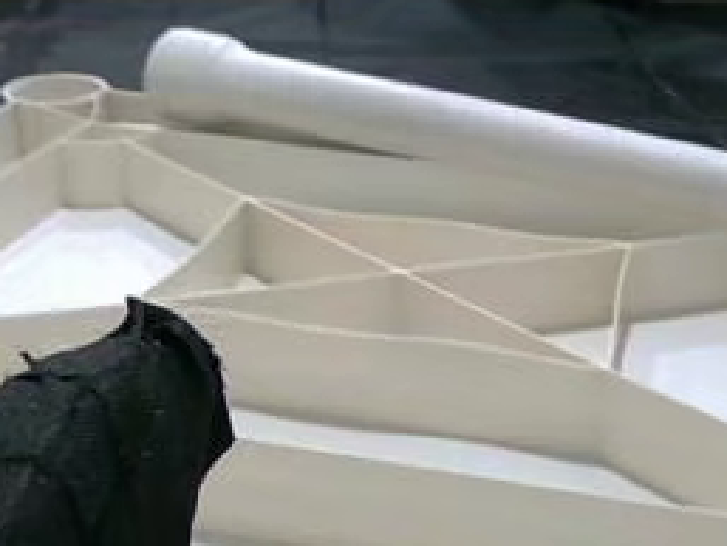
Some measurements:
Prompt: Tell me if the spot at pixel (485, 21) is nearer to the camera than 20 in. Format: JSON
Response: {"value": false}

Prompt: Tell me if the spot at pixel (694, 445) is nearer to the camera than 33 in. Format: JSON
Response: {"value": true}

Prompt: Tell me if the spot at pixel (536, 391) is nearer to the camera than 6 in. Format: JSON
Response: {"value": false}

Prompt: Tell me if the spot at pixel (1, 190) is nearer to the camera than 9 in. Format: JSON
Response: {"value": false}

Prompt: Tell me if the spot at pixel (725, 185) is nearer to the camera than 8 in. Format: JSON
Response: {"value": false}

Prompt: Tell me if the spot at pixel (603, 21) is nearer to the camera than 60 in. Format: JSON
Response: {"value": true}

